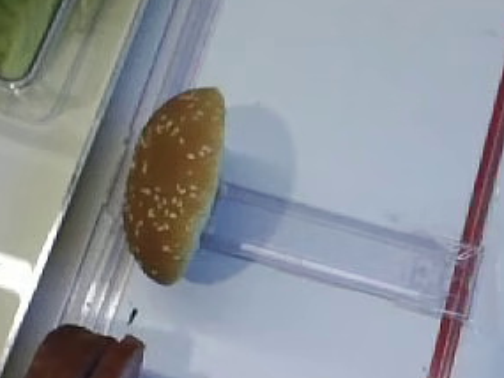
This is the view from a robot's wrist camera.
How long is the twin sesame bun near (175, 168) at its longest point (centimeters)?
8.1 centimeters
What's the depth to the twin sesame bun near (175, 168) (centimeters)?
34.3 centimeters
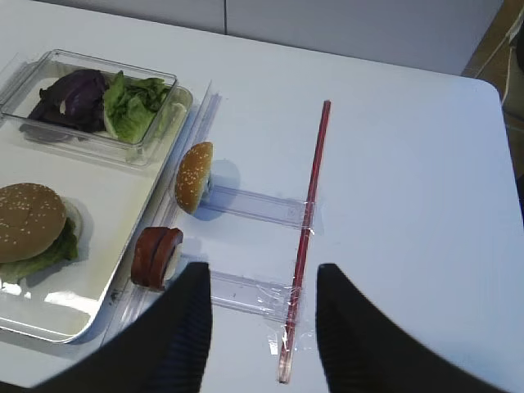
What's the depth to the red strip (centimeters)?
40.9 centimeters
